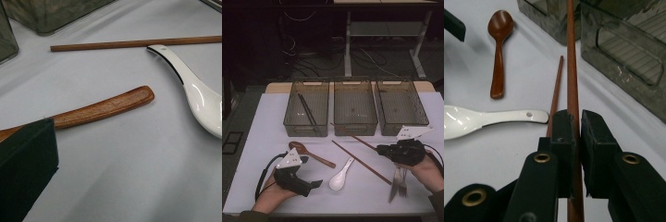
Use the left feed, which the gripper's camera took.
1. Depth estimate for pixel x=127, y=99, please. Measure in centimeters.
Its depth is about 15.7 centimeters.
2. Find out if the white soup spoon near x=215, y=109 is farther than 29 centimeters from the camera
No
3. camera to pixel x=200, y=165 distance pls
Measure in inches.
Looks like 5.1 inches.
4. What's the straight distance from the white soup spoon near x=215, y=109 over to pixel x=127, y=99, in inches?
Somewhere around 2.7 inches.
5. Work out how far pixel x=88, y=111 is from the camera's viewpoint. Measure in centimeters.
Maybe 14.9 centimeters.
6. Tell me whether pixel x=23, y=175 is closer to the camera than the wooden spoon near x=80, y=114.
Yes
